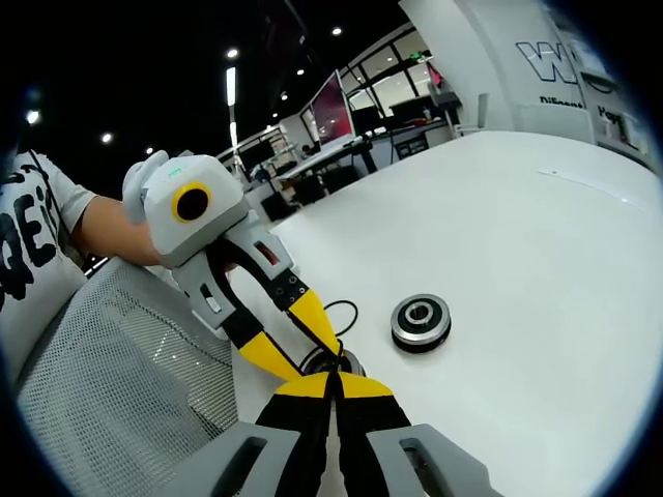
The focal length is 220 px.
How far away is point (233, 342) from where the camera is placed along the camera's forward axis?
12.3 cm

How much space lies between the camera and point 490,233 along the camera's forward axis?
19.7 cm

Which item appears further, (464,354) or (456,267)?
(456,267)

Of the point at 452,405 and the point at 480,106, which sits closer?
the point at 452,405

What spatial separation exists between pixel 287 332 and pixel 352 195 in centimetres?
39.1

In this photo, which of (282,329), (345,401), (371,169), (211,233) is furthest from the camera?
(371,169)

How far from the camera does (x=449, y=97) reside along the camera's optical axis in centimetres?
150.1

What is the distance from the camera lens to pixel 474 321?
0.431 ft

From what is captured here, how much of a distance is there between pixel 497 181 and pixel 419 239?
221mm

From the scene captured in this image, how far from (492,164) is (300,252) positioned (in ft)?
1.487

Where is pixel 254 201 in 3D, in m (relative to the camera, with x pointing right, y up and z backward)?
(-1.339, 1.054, -3.426)

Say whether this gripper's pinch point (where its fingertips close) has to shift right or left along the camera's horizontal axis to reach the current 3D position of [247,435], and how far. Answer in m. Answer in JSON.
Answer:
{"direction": "left", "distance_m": 0.030}

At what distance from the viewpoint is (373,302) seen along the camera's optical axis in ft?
0.635

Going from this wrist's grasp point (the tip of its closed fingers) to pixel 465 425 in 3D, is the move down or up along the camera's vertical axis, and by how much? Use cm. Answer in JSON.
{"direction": "down", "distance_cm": 2.7}

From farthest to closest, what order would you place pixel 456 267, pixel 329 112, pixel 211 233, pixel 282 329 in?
pixel 329 112, pixel 282 329, pixel 456 267, pixel 211 233

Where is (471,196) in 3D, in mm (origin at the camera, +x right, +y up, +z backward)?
(212, 104, -279)

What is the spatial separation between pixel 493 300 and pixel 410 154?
2.041 metres

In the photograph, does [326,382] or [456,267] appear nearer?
[326,382]

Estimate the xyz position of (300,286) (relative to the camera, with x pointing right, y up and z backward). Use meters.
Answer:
(-0.022, -0.015, -0.144)

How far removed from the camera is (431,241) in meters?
0.231

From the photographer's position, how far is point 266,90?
9.366ft

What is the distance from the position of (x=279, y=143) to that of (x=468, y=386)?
17.227 ft

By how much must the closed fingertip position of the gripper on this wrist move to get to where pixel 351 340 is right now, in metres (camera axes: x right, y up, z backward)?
(0.010, 0.000, -0.043)

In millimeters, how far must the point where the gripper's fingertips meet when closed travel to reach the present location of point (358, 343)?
41

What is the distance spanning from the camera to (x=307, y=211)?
0.547m

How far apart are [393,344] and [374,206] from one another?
0.952ft

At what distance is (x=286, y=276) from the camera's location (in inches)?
5.77
